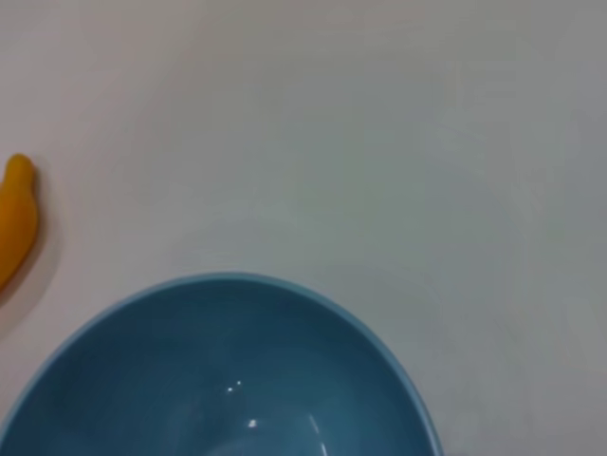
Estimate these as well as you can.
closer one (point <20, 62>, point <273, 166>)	Point <273, 166>.
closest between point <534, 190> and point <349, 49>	Point <534, 190>.
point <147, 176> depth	12.4 inches.
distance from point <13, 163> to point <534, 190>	10.7 inches.
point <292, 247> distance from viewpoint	10.9 inches.
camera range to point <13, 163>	12.5 inches.
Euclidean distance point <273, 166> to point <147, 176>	2.8 inches.
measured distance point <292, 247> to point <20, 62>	9.3 inches.
